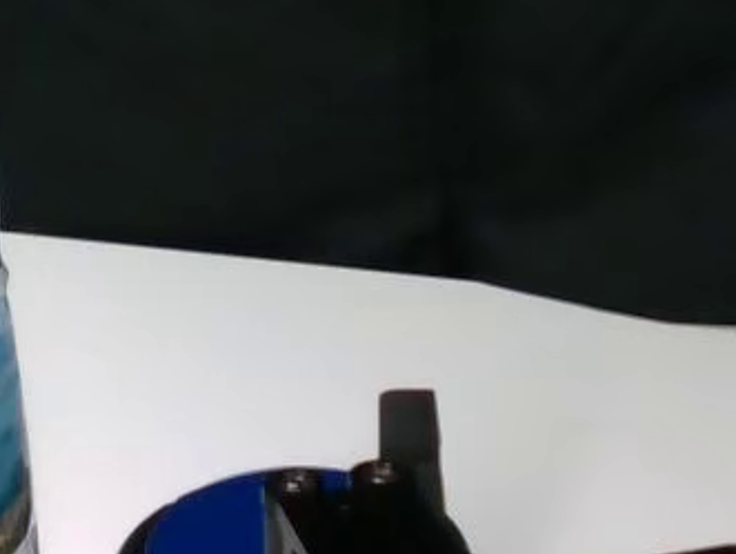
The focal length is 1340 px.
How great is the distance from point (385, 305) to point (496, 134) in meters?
0.079

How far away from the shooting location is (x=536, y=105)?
19.62 inches

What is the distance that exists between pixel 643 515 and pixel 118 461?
157 millimetres

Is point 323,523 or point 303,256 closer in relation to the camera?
point 323,523

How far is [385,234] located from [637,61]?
0.467ft

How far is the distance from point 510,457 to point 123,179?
24.2 cm

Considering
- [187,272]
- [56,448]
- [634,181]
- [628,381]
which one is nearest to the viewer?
[56,448]

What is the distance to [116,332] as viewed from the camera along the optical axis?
0.506 metres

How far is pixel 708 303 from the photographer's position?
49.4cm

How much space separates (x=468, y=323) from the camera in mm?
506

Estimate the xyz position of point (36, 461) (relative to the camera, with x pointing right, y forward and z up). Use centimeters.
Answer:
(-10.1, 41.6, -5.6)

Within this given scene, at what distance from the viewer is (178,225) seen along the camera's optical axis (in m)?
0.581

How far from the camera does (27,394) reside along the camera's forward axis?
18.04 inches

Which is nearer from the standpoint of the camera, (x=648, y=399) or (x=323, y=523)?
(x=323, y=523)

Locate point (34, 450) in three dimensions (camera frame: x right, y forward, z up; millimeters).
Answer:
(-103, 422, -54)

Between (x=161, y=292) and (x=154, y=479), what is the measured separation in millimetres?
150

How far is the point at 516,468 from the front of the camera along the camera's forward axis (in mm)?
404

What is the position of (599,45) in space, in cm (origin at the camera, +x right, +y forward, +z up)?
(8.2, 47.4, 8.2)

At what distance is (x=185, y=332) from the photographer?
0.504m

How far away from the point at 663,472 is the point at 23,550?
23.0 cm

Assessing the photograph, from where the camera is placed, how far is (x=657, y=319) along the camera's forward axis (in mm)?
503

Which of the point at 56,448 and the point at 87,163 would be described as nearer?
the point at 56,448

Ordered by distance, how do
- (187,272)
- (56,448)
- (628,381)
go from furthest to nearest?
(187,272) > (628,381) > (56,448)
